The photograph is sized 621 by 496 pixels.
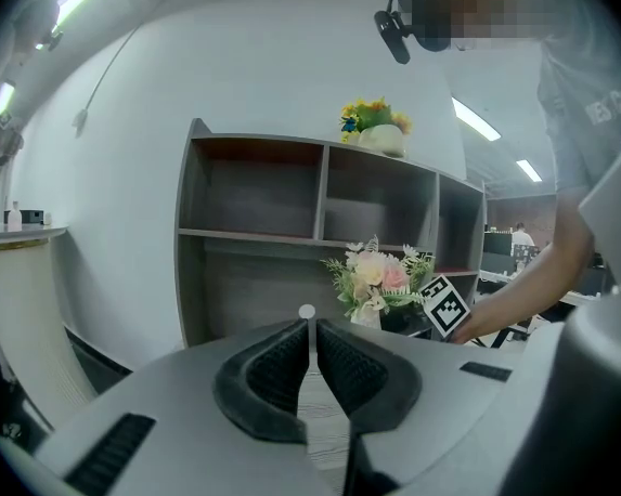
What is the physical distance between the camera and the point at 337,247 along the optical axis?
319 mm

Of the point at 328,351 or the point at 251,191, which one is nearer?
the point at 328,351

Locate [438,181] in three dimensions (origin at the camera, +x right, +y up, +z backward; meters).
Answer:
(0.317, 0.163, -0.322)

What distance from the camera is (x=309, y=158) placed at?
0.346 metres

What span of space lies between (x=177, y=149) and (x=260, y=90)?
301 mm

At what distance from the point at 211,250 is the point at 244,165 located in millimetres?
240

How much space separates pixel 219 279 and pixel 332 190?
392mm

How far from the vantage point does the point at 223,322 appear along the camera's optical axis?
0.436 metres

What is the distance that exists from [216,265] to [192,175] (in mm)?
233

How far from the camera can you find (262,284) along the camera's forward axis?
17.25 inches

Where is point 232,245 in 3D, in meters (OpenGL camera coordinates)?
(-0.204, 0.006, -0.406)

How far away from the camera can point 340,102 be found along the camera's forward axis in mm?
389

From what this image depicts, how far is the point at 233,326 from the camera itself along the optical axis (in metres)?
0.443

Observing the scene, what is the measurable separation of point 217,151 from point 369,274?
408 mm

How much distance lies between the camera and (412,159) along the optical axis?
1.425ft

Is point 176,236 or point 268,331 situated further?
point 176,236

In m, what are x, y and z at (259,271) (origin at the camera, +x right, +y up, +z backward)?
(-0.137, -0.064, -0.430)

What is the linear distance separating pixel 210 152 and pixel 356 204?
15.49 inches

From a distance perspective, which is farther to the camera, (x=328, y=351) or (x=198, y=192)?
(x=198, y=192)

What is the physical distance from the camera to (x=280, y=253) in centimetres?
43.1

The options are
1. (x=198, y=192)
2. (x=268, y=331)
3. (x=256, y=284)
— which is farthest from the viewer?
(x=256, y=284)

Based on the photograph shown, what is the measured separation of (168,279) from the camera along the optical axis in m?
0.393

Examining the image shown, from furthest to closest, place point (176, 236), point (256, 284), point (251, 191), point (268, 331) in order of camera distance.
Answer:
point (256, 284), point (251, 191), point (176, 236), point (268, 331)
